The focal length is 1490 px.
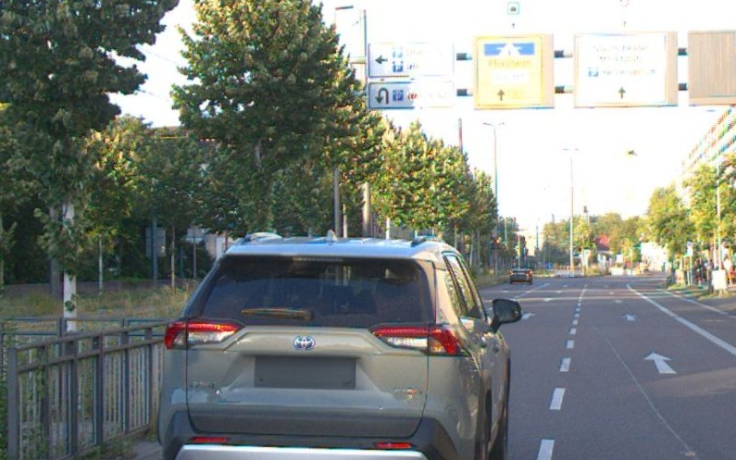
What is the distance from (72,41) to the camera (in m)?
16.8

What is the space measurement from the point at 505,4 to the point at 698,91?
224 inches

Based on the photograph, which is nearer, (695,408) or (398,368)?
(398,368)

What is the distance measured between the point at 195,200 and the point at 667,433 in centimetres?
6621

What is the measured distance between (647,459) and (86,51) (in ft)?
26.4

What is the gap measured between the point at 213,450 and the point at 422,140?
6035cm

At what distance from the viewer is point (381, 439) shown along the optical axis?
7376mm

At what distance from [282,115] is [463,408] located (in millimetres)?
20283

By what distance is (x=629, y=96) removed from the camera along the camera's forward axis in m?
39.7

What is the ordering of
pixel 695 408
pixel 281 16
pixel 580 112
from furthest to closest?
pixel 580 112, pixel 281 16, pixel 695 408

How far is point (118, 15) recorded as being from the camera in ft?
56.4

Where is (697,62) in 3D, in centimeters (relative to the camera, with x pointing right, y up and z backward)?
(878, 428, -3943)

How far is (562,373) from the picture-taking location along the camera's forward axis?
2259 cm

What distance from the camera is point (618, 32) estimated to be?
39982mm

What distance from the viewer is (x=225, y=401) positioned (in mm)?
7557

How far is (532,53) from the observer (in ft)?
131

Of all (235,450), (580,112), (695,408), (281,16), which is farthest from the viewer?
(580,112)

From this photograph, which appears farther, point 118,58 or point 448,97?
point 448,97

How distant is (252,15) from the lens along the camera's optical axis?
27.5 metres

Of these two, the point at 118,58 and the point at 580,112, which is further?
the point at 580,112

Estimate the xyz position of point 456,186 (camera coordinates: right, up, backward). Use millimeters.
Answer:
(4610, 2125, -77162)

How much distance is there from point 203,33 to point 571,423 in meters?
14.6

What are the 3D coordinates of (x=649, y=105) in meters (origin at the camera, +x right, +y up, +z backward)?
(7.52, 3.16, -39.59)
